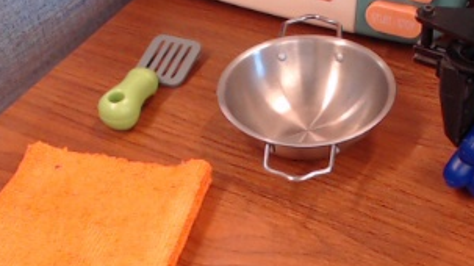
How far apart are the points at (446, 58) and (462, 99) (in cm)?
2.2
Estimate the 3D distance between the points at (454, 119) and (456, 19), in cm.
5.1
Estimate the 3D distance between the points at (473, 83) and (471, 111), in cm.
1.9
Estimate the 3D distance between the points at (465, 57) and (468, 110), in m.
0.032
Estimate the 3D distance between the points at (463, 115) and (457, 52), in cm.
3.4
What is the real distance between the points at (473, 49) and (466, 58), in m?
0.007
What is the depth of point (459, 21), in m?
0.461
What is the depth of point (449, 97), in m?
0.477
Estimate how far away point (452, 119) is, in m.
0.486
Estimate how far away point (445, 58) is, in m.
0.465
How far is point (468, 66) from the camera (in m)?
0.465
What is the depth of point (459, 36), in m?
0.457
